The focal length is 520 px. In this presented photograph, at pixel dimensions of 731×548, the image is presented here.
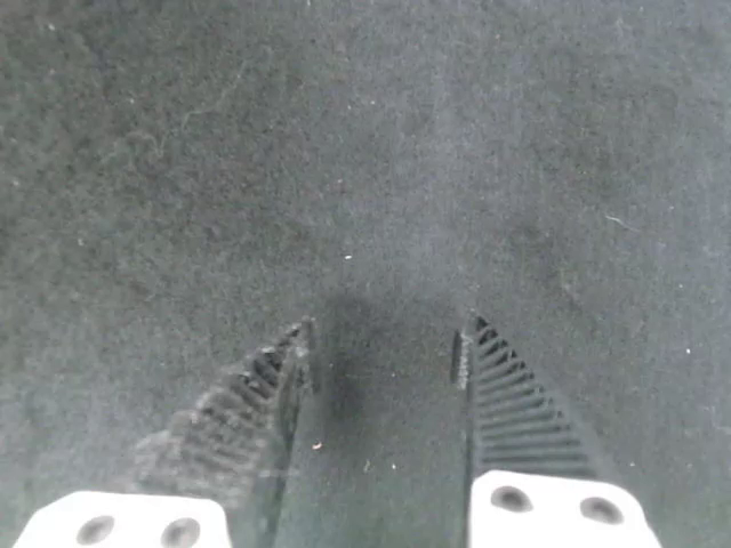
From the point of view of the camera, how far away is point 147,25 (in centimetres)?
13.8

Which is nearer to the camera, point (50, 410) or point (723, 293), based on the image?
point (50, 410)

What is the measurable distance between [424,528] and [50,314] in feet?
0.39

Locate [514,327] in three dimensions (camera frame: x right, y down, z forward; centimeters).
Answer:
(4.7, 1.9, 15.7)

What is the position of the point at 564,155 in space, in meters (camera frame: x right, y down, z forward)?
(0.063, -0.034, 0.160)

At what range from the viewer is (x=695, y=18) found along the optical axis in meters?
0.17

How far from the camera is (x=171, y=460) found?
0.09 meters

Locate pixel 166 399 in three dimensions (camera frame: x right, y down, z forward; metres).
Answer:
(-0.051, 0.036, 0.139)

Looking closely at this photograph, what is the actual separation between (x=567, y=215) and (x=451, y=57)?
5.9 centimetres

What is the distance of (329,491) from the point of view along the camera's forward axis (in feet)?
0.48

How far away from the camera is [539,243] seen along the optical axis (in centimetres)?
15.9

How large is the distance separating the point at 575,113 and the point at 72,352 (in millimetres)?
159

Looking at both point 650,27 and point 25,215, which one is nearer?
point 25,215

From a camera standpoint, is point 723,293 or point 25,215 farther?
point 723,293

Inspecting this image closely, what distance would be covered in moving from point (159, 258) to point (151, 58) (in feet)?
0.17

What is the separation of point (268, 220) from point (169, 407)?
56mm

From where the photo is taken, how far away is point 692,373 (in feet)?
0.56

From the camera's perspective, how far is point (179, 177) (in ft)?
0.46

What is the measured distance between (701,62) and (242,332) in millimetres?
169

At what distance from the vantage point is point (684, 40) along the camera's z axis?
0.549 ft

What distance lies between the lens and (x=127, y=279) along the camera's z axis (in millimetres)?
137
